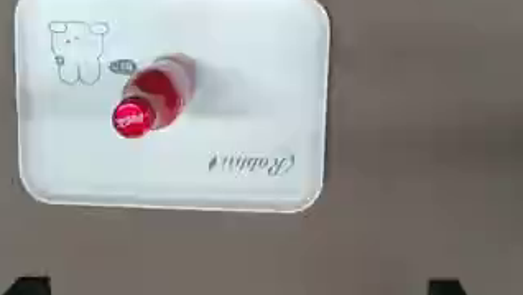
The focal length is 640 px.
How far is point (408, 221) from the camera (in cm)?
66.2
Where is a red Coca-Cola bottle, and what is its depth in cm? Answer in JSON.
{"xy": [155, 96], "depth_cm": 49.2}
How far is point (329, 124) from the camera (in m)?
0.646
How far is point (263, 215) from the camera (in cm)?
66.2
